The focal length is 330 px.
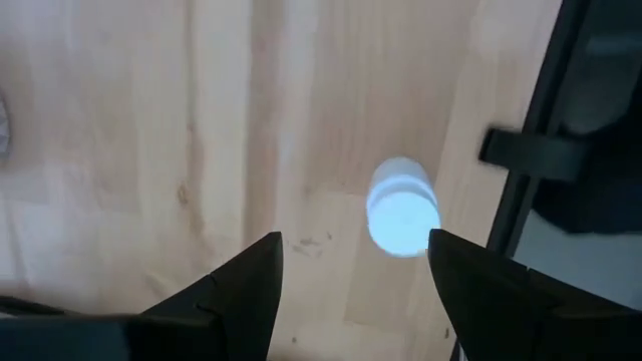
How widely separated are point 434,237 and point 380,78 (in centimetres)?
14.2

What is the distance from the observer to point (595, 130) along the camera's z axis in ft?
0.657

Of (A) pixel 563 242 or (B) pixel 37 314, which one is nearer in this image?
(A) pixel 563 242

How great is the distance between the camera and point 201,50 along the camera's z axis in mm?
231

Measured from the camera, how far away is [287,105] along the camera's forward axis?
0.758 ft

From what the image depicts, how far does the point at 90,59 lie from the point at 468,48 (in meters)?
0.277

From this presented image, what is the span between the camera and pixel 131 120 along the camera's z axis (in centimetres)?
25.9

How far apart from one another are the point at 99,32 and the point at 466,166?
287 millimetres

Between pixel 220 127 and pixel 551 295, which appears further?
pixel 220 127

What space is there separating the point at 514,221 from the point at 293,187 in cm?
16.0

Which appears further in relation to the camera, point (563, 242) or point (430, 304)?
point (430, 304)

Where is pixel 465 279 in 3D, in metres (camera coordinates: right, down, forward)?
(0.036, 0.024, 0.082)

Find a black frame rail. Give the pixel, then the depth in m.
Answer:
(522, 201), 0.220 m

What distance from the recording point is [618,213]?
0.696ft

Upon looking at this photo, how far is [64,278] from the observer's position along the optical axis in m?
0.325

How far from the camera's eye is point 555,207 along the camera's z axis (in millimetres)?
218

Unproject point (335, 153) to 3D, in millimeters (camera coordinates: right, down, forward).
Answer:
(9, -22, 235)

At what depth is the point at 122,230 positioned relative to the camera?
293 mm
